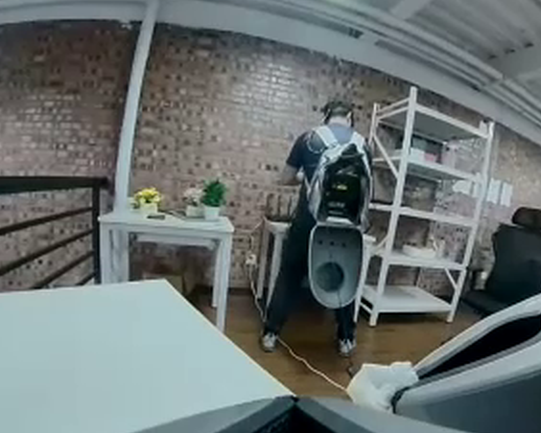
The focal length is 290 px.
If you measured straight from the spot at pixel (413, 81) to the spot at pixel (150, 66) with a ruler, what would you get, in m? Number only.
2.53
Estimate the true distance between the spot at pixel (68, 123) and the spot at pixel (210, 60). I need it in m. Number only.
1.32
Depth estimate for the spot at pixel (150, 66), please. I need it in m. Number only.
2.33
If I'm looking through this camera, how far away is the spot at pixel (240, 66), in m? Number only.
2.47
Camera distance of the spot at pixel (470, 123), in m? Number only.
3.02
